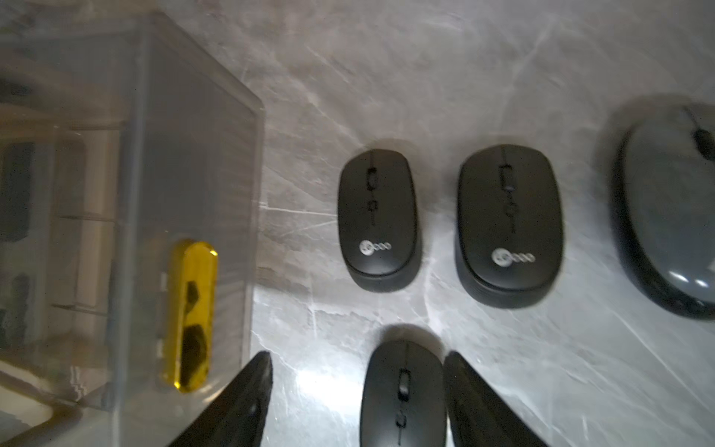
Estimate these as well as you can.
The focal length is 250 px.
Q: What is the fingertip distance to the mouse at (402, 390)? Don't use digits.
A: Ninety-eight millimetres.
